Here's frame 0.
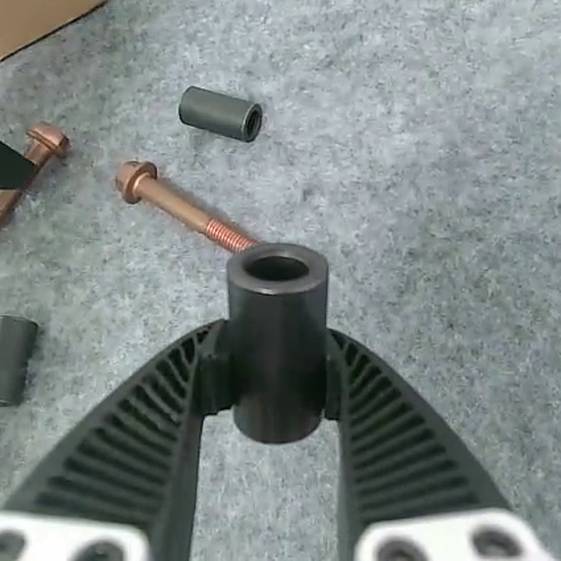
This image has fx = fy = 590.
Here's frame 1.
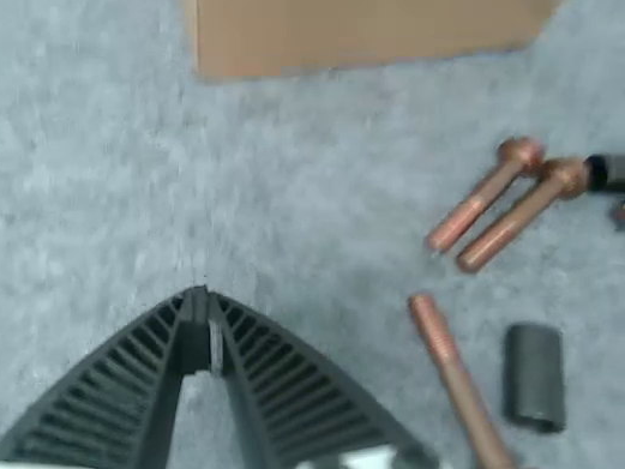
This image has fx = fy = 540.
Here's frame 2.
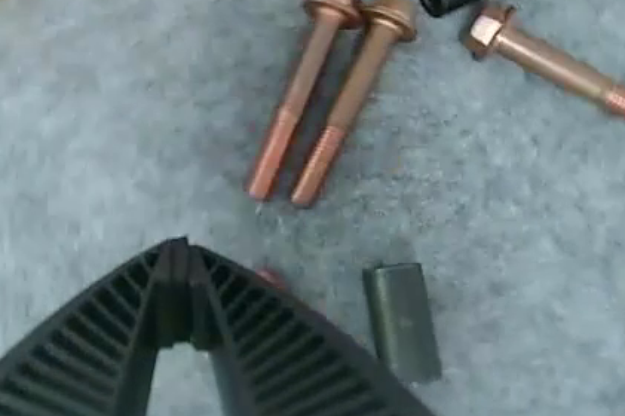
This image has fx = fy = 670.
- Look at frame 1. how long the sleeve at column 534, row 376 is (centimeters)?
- 3.7 centimetres end to end.
